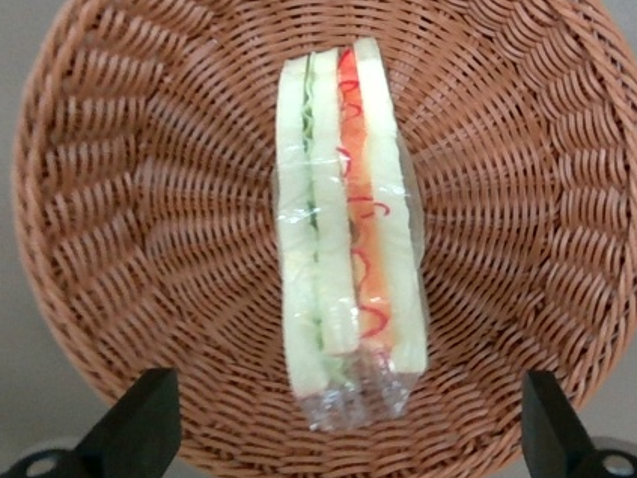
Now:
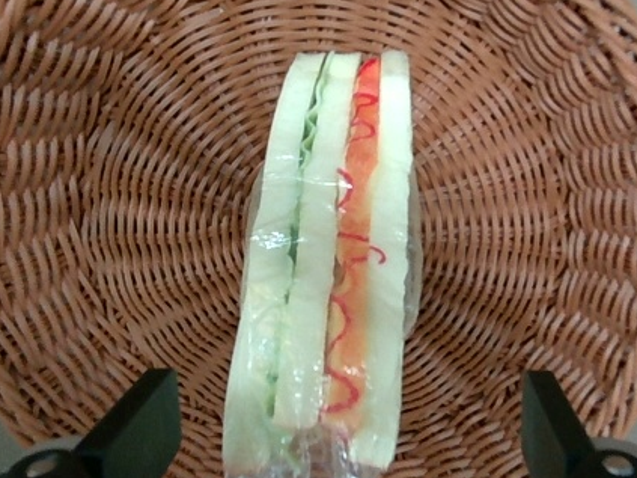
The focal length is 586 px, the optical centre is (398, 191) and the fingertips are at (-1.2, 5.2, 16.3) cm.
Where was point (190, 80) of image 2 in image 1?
[203, 106]
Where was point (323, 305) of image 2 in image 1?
[344, 256]
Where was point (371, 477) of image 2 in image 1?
[411, 381]
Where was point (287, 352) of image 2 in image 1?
[323, 297]
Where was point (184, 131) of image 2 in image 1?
[209, 150]
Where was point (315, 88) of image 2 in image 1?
[305, 86]
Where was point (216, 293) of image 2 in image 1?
[267, 279]
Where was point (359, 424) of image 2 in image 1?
[392, 341]
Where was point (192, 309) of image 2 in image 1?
[251, 298]
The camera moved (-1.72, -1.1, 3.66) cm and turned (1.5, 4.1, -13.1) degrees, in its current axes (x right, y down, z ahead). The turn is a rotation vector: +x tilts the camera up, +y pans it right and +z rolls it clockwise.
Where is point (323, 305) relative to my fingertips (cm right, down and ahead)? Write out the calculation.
In image 1: (344, 256)
Lens distortion: small
Without the rotation = (344, 256) rotated by (-1.5, -4.1, 13.1) degrees = (286, 253)
Parallax in y = 253 − 305 = -52 px
Pixels from centre = 253 − 191 = 62 px
Depth = (focal length × move down − pixels from centre × move ahead) ÷ parallax = (586 × (-1.1) − 62 × 3.66) ÷ (-52) = (-644.6 − 226.92) ÷ (-52) = -871.52 ÷ (-52) = 16.8 cm
Right of the camera = (x − centre x) × depth ÷ focal length = (323 − 398) × 16.8 ÷ 586 = -2.2 cm
Down from the camera = (y − centre y) × depth ÷ focal length = (305 − 191) × 16.8 ÷ 586 = 3.3 cm
Offset = (right, down, depth) − fingertips = (-2.2, 3.3, 16.8) − (-1.2, 5.2, 16.3) = (-1.0, -1.9, 0.5) cm
Between the fingers? no
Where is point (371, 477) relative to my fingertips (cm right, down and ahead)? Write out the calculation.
In image 1: (411, 381)
Lens distortion: small
Without the rotation = (411, 381) rotated by (-1.5, -4.1, 13.1) degrees = (324, 392)
Parallax in y = 392 − 477 = -85 px
Pixels from centre = 392 − 191 = 201 px
Depth = (focal length × move down − pixels from centre × move ahead) ÷ parallax = (586 × (-1.1) − 201 × 3.66) ÷ (-85) = (-644.6 − 735.66) ÷ (-85) = -1380.26 ÷ (-85) = 16.2 cm
Right of the camera = (x − centre x) × depth ÷ focal length = (371 − 398) × 16.2 ÷ 586 = -0.7 cm
Down from the camera = (y − centre y) × depth ÷ focal length = (477 − 191) × 16.2 ÷ 586 = 7.9 cm
Offset = (right, down, depth) − fingertips = (-0.7, 7.9, 16.2) − (-1.2, 5.2, 16.3) = (0.5, 2.7, -0.1) cm
Between the fingers? no
